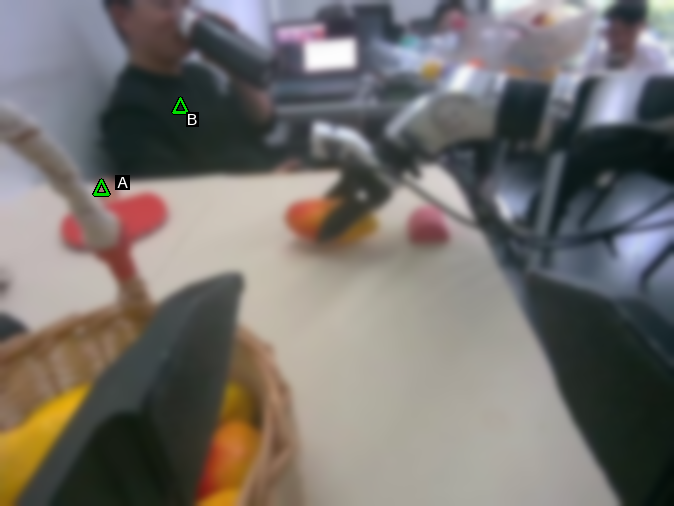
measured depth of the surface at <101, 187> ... 76.0 centimetres.
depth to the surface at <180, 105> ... 96.4 centimetres.
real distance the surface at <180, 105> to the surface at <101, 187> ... 31.1 centimetres.
